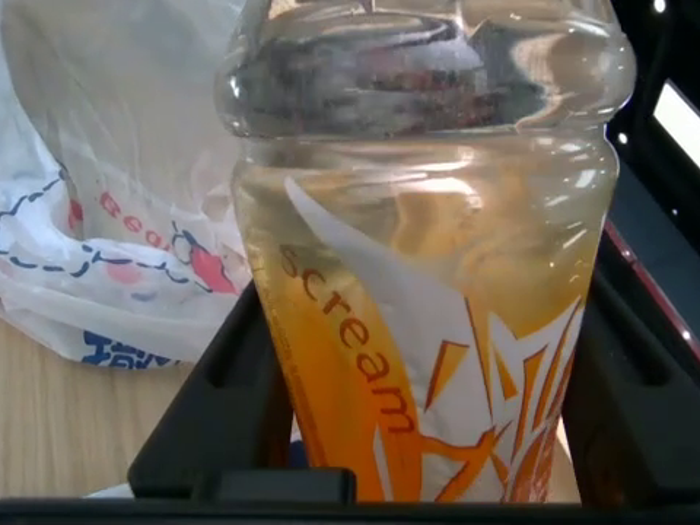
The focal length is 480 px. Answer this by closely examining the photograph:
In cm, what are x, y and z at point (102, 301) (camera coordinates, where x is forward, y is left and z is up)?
(19.0, 9.5, -1.5)

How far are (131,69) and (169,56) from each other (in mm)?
27

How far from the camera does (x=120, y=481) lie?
7.30 inches

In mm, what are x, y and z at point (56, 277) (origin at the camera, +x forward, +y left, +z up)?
(180, 106, -6)

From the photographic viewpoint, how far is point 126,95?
33.8 cm

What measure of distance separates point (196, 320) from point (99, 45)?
218 millimetres

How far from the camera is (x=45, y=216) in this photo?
18.8cm

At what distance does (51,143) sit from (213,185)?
0.434ft

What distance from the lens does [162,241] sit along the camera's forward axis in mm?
297

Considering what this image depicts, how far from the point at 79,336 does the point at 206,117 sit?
8.38 inches

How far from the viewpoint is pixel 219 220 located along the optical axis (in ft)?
1.185

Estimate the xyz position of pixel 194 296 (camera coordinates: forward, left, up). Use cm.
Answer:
(20.8, 6.5, -1.5)

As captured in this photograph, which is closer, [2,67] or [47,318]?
[47,318]

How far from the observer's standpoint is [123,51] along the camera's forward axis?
32.5 centimetres

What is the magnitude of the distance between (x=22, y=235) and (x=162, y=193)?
15.6 cm

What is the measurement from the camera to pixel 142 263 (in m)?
0.191

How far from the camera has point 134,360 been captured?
218mm

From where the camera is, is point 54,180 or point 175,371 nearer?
point 54,180

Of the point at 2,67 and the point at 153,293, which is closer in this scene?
the point at 153,293

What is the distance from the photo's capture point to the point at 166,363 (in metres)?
0.241

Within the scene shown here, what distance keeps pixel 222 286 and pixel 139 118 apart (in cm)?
13.5
